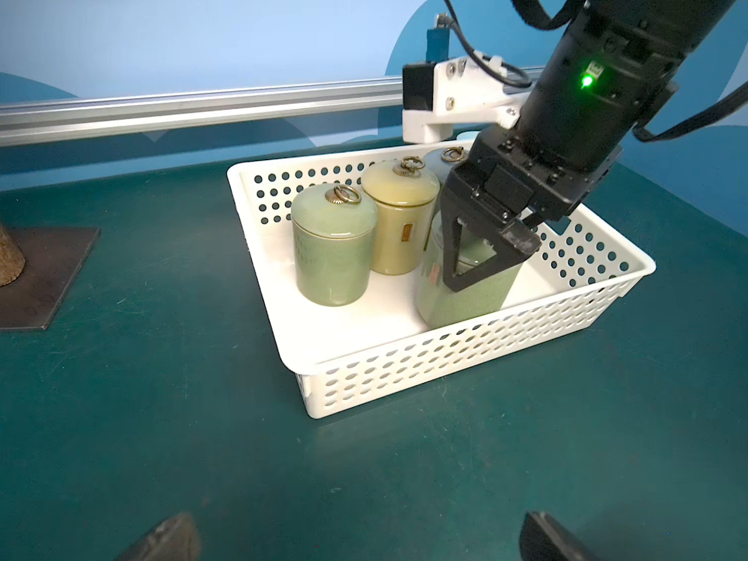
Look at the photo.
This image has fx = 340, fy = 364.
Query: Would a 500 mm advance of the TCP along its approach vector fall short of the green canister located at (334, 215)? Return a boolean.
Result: False
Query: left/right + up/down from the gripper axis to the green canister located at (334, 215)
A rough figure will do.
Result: You'd move 2 cm left and 4 cm up.
